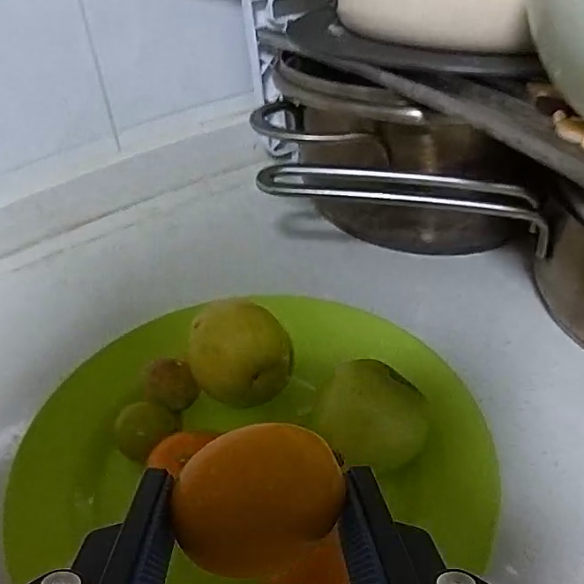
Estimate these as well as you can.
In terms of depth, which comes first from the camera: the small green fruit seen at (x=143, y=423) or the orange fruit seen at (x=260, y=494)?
the orange fruit
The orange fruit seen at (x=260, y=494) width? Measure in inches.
about 1.5 in
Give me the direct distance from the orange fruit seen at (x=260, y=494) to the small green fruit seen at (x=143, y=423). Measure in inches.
about 5.9 in
